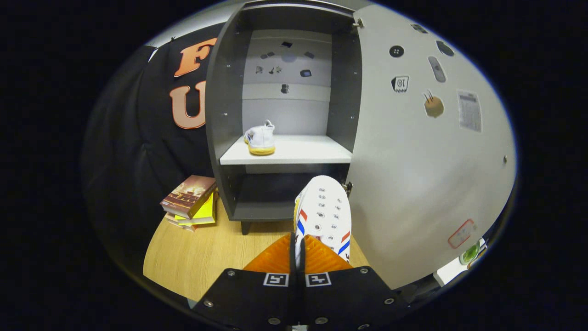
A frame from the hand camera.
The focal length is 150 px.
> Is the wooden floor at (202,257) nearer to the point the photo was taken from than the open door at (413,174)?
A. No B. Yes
A
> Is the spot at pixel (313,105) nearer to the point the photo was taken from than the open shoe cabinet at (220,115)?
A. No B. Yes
A
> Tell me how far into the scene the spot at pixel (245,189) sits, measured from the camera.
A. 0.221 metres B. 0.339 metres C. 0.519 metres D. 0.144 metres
C
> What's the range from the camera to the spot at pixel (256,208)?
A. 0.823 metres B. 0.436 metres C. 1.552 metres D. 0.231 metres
B
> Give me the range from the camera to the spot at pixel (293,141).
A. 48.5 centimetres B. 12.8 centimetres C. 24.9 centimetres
A
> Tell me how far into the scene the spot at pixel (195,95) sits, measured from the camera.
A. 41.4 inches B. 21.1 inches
B
